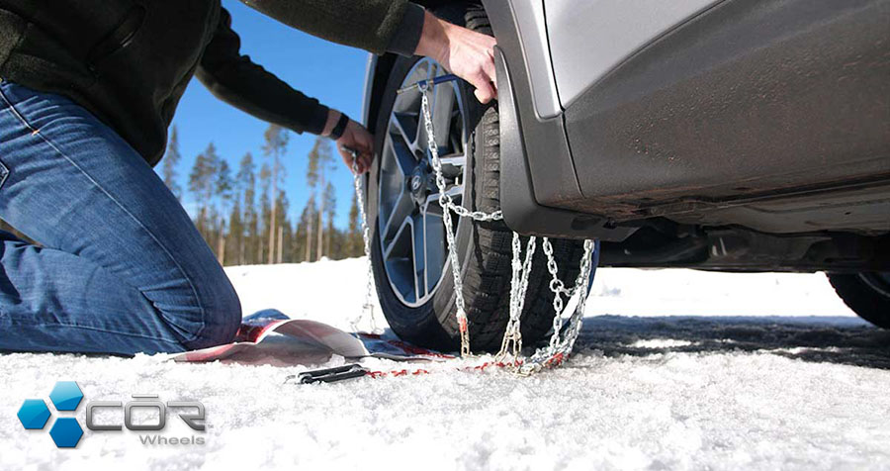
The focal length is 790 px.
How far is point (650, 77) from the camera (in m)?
1.129
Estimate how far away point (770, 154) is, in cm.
105.9
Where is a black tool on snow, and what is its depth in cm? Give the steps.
Location: (330, 374)
Edges: (285, 380), (367, 369)
Size in the image = √((367 - 285)² + (380 - 369)²) = 83 px
True size ≈ 13.7 cm
Depth = focal length × true size / size in the image = 790 × 13.7 / 83 = 130.4 cm
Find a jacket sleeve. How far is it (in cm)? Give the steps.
Location: (255, 85)
Edges: (205, 48), (320, 133)
Size in the image = √((320 - 205)² + (133 - 48)²) = 143 px
True size ≈ 36.9 cm
Depth = focal length × true size / size in the image = 790 × 36.9 / 143 = 203.9 cm
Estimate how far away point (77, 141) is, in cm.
150.8
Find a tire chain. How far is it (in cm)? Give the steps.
Location: (517, 269)
Edges: (355, 164), (569, 352)
Size in the image = √((569 - 355)² + (352 - 164)²) = 285 px
True size ≈ 54.2 cm
Depth = focal length × true size / size in the image = 790 × 54.2 / 285 = 150.2 cm
